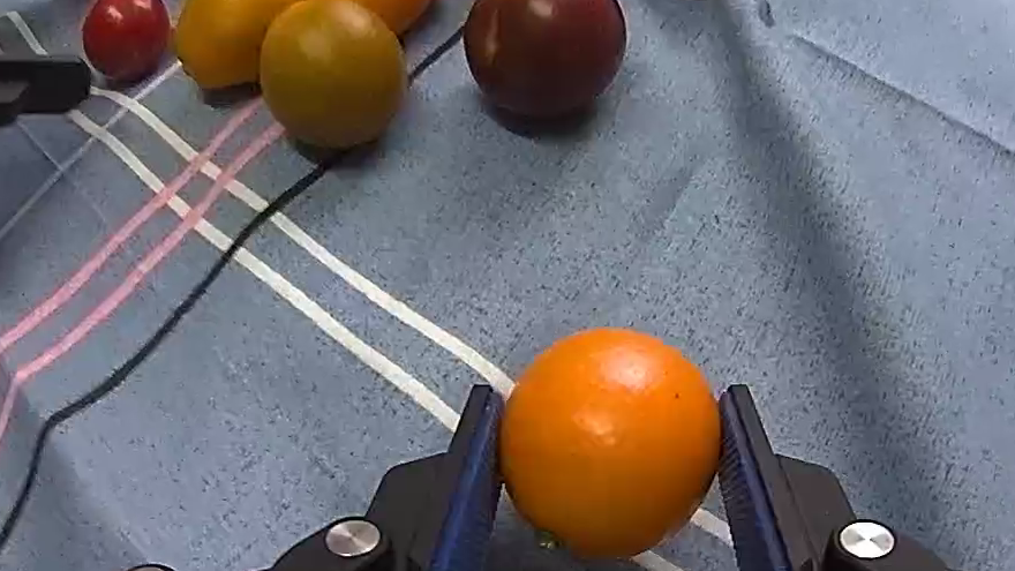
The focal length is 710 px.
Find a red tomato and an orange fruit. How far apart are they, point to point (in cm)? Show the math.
Red tomato: at (123, 31), depth ≈ 17.2 cm
Orange fruit: at (610, 431), depth ≈ 10.5 cm
Offset in the image plane ≈ 17.3 cm
Depth offset = 17.2 - 10.5 = 6.7 cm
Total distance = √(offset in the image plane² + depth offset²) = √(17.3² + 6.7²) = 18.6 cm
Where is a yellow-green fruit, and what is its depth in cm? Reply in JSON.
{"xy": [335, 77], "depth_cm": 15.7}
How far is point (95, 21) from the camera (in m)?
0.170
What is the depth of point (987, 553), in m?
0.128
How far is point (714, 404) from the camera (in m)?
0.118
